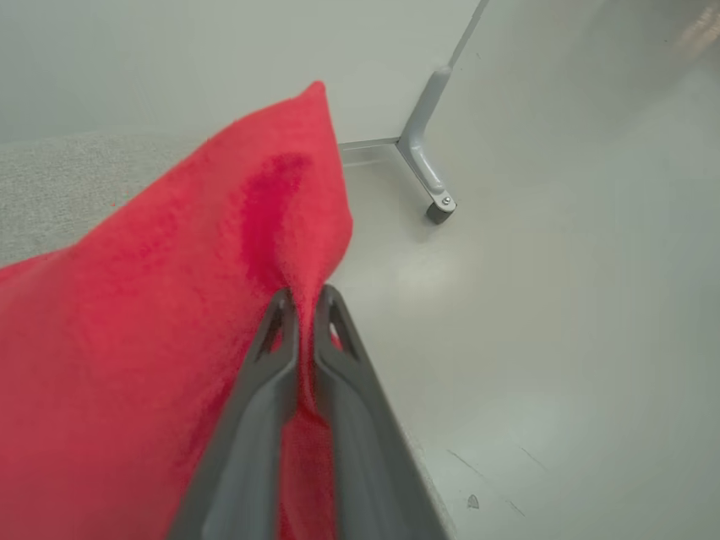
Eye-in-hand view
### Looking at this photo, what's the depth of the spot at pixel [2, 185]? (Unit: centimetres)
24.2 centimetres

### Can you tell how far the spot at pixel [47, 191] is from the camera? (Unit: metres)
0.251 metres

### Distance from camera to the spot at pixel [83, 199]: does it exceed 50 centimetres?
no

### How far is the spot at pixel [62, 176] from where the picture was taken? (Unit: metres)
0.262 metres

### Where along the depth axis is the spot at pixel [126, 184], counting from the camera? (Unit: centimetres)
27.6 centimetres

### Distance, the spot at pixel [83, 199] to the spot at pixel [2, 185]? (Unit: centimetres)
5.5 centimetres

